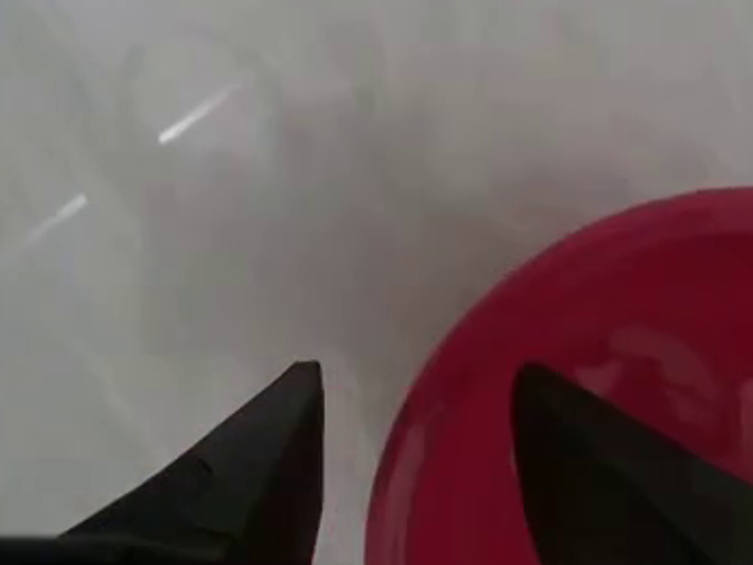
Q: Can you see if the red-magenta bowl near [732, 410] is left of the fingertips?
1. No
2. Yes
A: 1
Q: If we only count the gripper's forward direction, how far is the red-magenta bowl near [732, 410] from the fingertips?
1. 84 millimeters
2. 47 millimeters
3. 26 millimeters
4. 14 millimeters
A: 4
